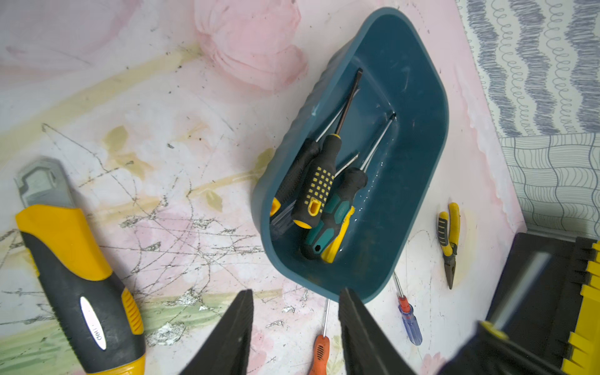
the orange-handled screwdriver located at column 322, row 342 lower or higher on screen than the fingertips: lower
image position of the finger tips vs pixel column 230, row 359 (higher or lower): higher
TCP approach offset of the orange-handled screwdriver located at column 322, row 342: 0.08 meters
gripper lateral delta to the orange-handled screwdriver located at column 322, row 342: 0.03 meters right
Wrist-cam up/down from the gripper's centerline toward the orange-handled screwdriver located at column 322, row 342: down
